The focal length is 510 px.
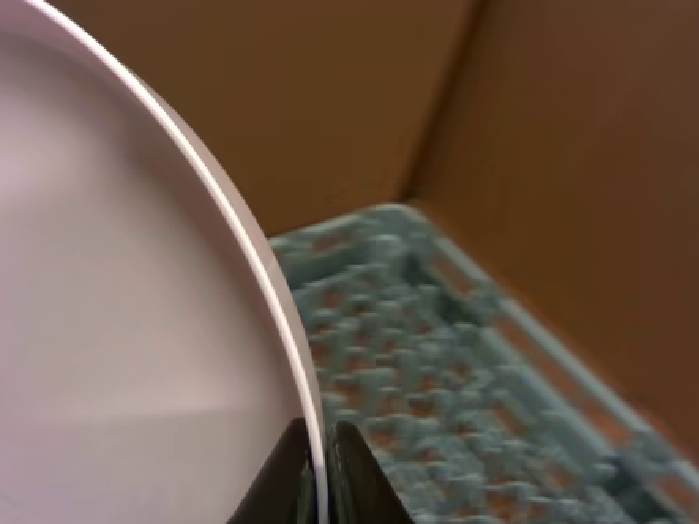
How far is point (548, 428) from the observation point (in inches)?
19.41

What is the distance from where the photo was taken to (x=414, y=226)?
567 mm

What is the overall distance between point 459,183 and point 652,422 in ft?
1.23

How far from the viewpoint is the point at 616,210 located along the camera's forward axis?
0.56 meters

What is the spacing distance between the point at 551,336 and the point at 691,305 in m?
0.16

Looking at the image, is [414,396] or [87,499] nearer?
[87,499]

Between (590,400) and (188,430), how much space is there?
1.467ft

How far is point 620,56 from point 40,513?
58.9 centimetres

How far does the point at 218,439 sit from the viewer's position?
104mm

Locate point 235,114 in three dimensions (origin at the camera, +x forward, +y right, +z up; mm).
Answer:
(472, -106, 138)

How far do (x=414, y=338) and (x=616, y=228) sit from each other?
0.25 m

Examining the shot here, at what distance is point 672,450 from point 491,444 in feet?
0.47

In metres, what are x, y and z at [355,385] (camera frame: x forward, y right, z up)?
(0.483, 0.005, -0.117)

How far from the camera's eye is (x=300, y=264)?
51.9 centimetres

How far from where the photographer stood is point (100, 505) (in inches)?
4.47

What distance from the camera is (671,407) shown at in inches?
22.51

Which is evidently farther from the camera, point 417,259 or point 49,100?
point 417,259

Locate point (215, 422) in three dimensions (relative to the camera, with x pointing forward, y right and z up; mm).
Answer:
(104, -28, -33)

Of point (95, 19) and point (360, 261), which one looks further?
point (360, 261)

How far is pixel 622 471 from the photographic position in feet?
1.50

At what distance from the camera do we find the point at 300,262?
1.701 ft

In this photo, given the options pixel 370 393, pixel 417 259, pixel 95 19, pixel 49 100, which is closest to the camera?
pixel 49 100

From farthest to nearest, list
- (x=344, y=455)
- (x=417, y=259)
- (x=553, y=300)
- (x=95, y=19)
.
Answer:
(x=553, y=300) → (x=417, y=259) → (x=95, y=19) → (x=344, y=455)
